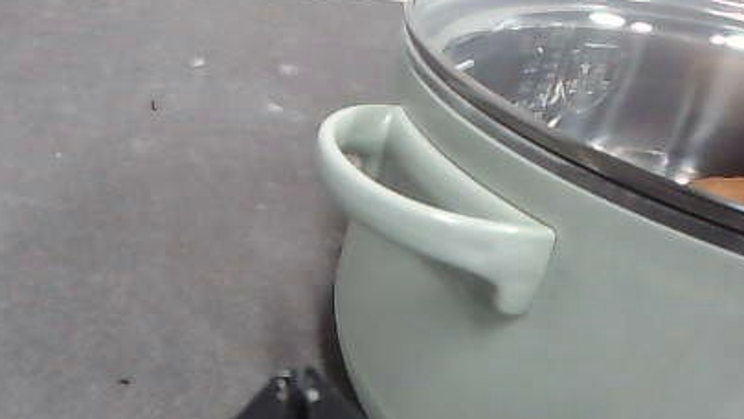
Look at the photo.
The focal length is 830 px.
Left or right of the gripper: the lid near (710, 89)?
right
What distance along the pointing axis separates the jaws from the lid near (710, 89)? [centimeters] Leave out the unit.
21.9
